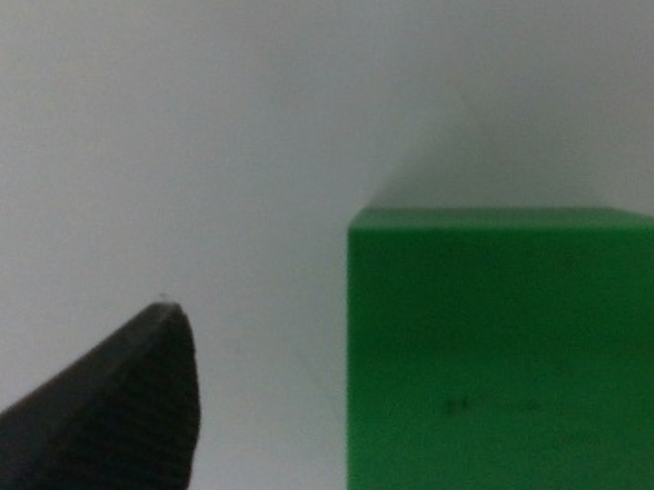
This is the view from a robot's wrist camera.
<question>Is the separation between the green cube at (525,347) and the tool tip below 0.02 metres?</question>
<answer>Yes</answer>
